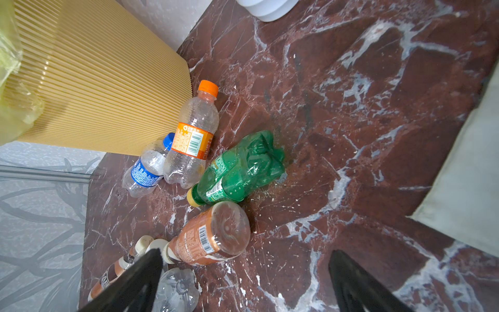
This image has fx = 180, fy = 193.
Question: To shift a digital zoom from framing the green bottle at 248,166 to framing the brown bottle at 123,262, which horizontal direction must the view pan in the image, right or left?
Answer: Left.

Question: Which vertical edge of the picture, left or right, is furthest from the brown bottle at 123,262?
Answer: Right.

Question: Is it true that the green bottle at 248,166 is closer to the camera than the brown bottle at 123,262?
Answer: Yes.

